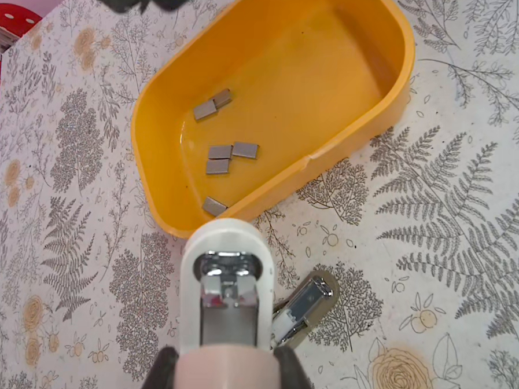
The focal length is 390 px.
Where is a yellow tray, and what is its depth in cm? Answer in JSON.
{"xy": [407, 44], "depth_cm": 25.7}
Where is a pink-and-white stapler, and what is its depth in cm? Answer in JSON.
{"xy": [226, 254], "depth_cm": 9.7}
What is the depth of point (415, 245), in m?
0.28
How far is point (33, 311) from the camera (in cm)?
48.9
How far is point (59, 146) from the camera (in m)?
0.56
